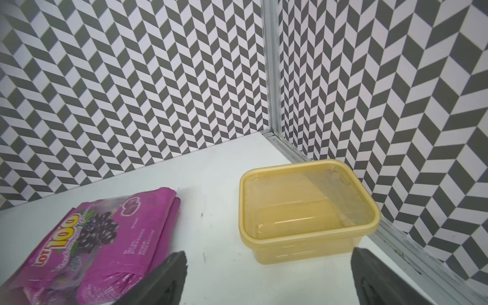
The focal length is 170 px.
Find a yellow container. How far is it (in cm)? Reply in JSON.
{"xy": [303, 200], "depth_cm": 30.5}
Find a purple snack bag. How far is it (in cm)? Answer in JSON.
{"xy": [92, 232], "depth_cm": 23.1}
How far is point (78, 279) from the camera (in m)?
0.19
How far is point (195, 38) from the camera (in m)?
0.40
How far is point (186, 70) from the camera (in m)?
0.42
